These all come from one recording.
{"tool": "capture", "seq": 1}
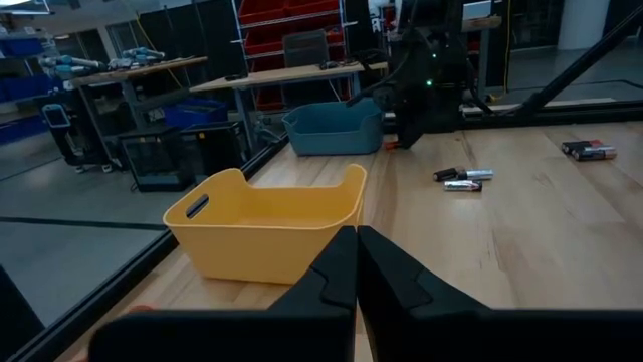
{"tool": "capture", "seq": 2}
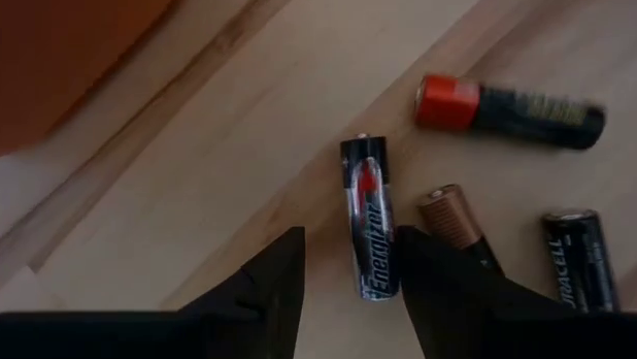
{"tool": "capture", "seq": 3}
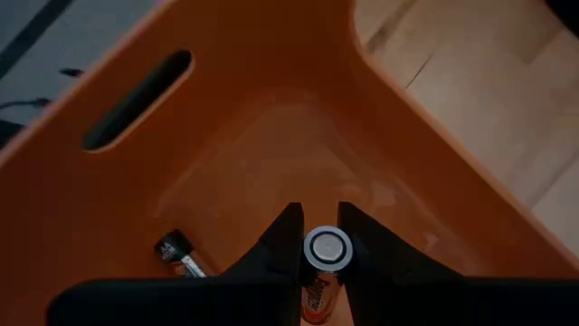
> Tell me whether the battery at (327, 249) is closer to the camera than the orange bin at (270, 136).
Yes.
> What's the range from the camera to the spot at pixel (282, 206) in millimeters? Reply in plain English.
The range from the camera to the spot at pixel (282, 206) is 154 mm.
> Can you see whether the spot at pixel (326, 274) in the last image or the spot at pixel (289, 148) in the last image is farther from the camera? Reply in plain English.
Out of the spot at pixel (326, 274) in the last image and the spot at pixel (289, 148) in the last image, the one further from the camera is the spot at pixel (289, 148) in the last image.
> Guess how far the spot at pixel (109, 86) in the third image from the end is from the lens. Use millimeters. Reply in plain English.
The range from the camera to the spot at pixel (109, 86) in the third image from the end is 3444 mm.
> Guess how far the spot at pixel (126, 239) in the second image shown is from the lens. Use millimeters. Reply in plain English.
In camera coordinates, the spot at pixel (126, 239) in the second image shown has a depth of 124 mm.
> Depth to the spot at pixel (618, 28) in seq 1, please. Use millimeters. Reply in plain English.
From the look of it, the spot at pixel (618, 28) in seq 1 is 567 mm from the camera.
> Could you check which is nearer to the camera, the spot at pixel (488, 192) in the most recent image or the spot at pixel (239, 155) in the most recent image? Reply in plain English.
Of the spot at pixel (239, 155) in the most recent image and the spot at pixel (488, 192) in the most recent image, the one nearer the lens is the spot at pixel (488, 192) in the most recent image.
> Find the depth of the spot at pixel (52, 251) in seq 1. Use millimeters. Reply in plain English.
The distance from the camera to the spot at pixel (52, 251) in seq 1 is 2105 mm.
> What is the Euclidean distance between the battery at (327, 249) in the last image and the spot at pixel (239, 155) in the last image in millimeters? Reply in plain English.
As the crow flies, the battery at (327, 249) in the last image to the spot at pixel (239, 155) in the last image is 90 mm.
